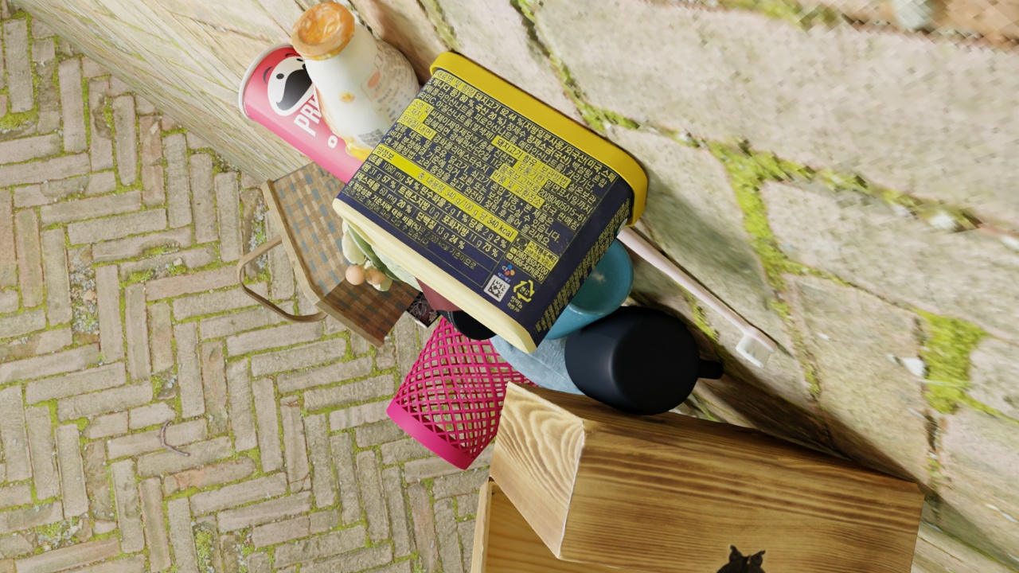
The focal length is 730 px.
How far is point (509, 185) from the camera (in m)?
0.362
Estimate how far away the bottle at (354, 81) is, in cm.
43.5
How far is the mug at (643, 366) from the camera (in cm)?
59.7
